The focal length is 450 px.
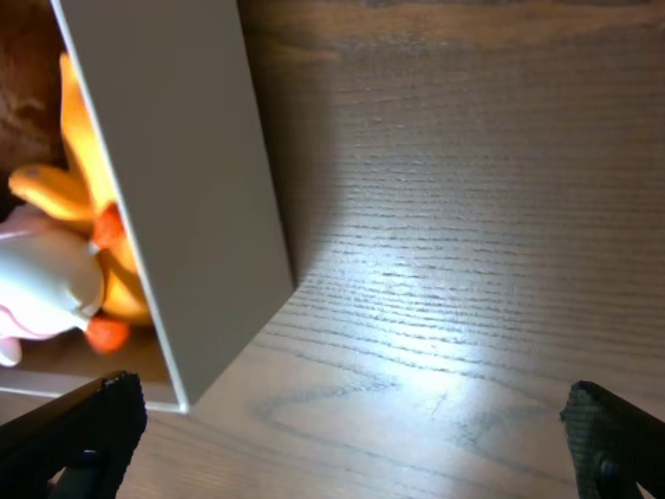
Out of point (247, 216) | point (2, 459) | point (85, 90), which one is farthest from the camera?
point (247, 216)

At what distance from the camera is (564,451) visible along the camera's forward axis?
0.244m

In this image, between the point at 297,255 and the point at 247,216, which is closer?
the point at 247,216

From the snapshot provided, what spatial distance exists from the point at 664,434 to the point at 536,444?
20.7 cm

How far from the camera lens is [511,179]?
0.201m

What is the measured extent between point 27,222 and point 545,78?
235mm

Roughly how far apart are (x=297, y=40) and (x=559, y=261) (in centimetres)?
16.1

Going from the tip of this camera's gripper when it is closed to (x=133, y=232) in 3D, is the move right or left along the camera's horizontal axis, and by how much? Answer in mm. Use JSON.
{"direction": "left", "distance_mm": 70}

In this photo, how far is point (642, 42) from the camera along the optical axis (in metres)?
0.166

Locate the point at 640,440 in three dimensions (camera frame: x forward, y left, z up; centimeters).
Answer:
(7.0, -5.0, -3.1)

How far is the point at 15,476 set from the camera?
0.064 m

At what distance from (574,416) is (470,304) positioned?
0.465ft

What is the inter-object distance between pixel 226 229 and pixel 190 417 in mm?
205

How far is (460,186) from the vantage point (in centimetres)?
21.0

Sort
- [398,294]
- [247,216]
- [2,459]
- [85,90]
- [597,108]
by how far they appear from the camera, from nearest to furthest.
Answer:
[2,459] < [85,90] < [597,108] < [247,216] < [398,294]

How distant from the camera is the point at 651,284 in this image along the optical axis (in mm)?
197

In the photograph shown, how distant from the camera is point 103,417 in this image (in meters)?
0.085

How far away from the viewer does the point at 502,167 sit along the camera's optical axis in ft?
0.657

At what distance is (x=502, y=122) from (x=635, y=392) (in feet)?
0.497

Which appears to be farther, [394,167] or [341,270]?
[341,270]

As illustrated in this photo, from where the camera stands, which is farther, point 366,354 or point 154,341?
point 366,354

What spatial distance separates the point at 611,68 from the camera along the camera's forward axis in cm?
17.2

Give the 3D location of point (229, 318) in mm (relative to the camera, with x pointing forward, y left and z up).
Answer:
(198, 45, -30)

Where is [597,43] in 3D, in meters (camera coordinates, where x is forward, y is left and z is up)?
(0.171, -0.104, 0.081)

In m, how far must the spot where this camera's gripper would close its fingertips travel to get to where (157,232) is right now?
0.102

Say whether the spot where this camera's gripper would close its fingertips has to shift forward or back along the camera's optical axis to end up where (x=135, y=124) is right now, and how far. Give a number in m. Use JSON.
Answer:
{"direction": "forward", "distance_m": 0.058}

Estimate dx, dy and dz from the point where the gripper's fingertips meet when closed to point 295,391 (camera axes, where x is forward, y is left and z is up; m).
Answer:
(0.200, 0.027, -0.058)
